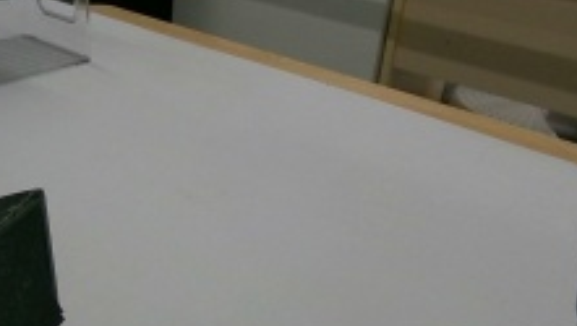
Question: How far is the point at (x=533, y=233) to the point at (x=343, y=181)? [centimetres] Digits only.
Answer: 10.8

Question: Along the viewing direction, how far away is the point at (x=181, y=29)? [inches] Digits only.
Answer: 24.8

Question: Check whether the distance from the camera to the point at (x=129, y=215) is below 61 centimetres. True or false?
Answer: True

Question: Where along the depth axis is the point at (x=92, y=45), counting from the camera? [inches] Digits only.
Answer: 20.6

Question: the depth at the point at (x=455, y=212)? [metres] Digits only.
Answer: 0.322

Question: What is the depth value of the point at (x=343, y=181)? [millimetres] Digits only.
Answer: 341

